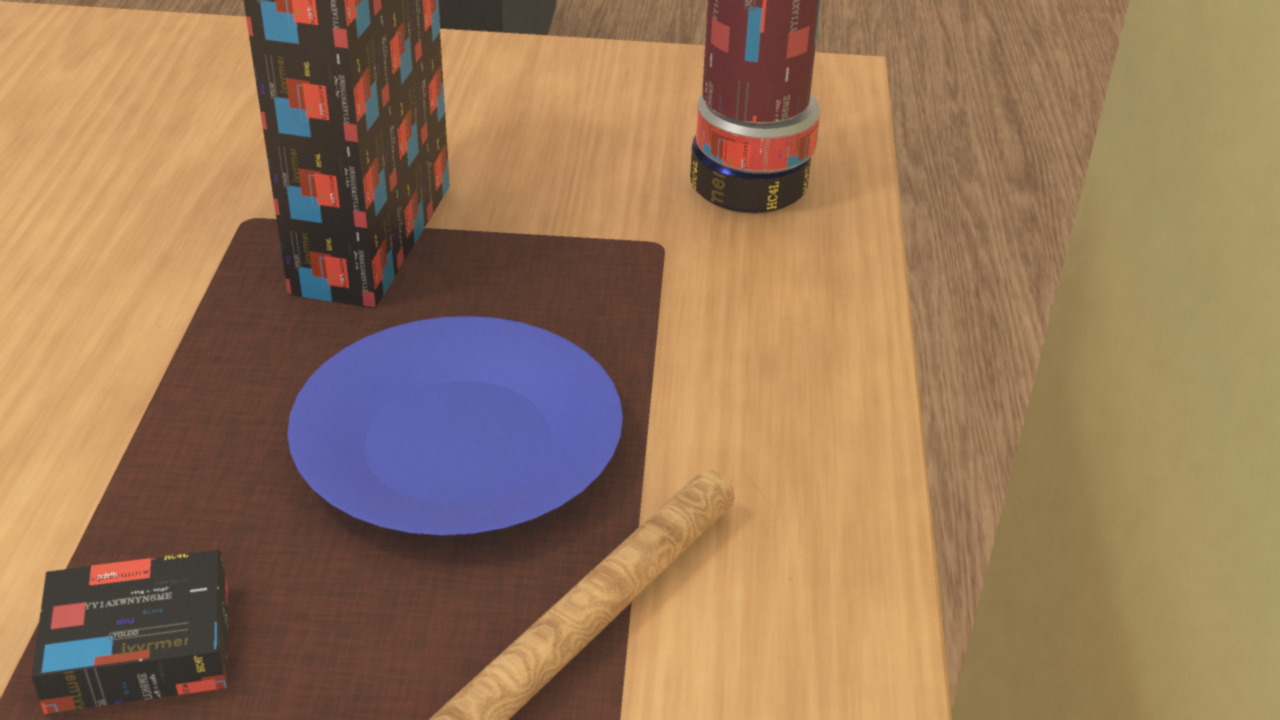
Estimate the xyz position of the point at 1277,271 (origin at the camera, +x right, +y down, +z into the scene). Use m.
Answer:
(0.361, -0.050, 0.838)

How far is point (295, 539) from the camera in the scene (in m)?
0.782

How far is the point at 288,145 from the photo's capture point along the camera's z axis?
2.877ft

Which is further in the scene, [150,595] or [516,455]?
[516,455]

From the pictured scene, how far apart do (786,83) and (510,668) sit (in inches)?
18.24

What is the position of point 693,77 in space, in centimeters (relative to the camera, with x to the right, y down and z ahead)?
(4.3, -22.8, 119.5)

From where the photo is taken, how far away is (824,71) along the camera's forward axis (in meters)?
1.209

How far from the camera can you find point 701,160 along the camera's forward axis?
3.393 feet

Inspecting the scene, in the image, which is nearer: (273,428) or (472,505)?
(472,505)

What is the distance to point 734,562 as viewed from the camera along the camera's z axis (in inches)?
30.63

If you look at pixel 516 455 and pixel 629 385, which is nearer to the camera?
pixel 516 455

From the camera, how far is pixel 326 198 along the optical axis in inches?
35.23

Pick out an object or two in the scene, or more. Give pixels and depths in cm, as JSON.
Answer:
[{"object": "box", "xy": [131, 631], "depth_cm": 69.4}]

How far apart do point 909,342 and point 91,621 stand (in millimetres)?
505

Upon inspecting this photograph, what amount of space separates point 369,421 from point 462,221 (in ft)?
0.720

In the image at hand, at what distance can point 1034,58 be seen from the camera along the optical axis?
10.840ft

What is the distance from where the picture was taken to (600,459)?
0.806 m

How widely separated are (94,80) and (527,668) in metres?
0.707
